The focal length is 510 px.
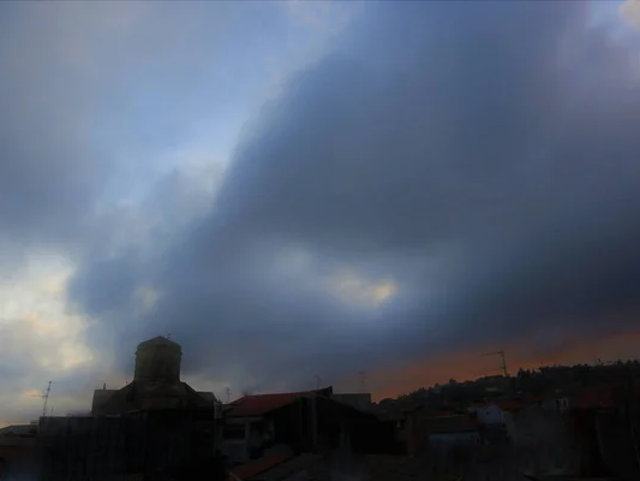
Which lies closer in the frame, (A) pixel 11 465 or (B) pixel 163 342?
(A) pixel 11 465

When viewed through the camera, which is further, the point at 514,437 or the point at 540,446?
the point at 514,437

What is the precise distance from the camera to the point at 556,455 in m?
24.4

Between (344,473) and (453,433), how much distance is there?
2775 centimetres

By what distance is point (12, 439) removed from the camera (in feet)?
123

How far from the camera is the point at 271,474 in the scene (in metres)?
29.1

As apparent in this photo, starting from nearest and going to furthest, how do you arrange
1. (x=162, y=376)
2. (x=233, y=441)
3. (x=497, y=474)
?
1. (x=497, y=474)
2. (x=233, y=441)
3. (x=162, y=376)

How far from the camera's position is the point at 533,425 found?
1453 inches

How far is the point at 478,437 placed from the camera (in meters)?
50.8

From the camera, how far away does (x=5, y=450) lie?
3142 centimetres

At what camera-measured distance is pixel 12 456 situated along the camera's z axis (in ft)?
100

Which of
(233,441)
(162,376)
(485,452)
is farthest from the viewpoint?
(162,376)

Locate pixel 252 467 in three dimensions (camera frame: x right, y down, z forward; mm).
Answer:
(-4210, 14202, 32137)

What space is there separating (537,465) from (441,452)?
13.8 meters

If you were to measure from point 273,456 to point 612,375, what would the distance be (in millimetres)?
54083

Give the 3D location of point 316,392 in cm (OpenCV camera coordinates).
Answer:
(-32, 1390, 4676)

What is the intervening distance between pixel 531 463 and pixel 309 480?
11.4 metres

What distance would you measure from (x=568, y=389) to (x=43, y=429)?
5653 cm

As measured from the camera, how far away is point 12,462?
99.0 feet

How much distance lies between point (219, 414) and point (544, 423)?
978 inches

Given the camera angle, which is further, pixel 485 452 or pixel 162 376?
pixel 162 376

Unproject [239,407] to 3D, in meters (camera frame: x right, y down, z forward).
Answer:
(-6.85, 14.19, 43.72)

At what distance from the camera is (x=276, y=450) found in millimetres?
39121
